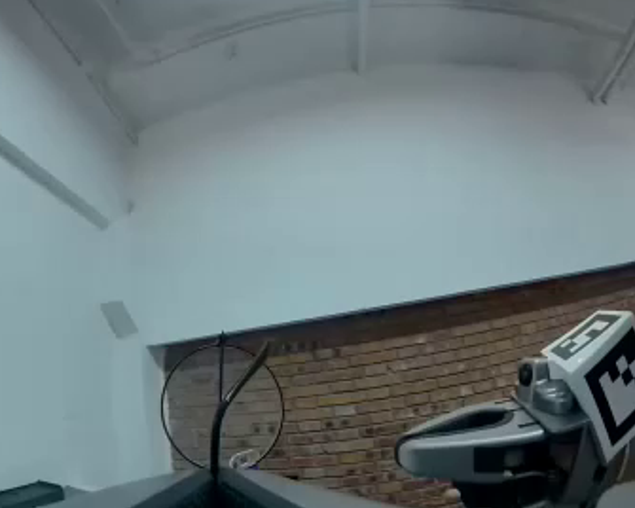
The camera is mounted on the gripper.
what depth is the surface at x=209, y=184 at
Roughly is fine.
About 6 feet.
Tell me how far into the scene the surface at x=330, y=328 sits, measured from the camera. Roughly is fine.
About 5 feet.
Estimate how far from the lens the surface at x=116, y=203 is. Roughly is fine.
About 5 feet.
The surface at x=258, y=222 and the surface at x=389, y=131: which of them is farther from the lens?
The surface at x=389, y=131.
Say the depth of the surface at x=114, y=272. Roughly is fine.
About 5 feet.
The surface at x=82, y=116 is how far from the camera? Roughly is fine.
About 4 feet.
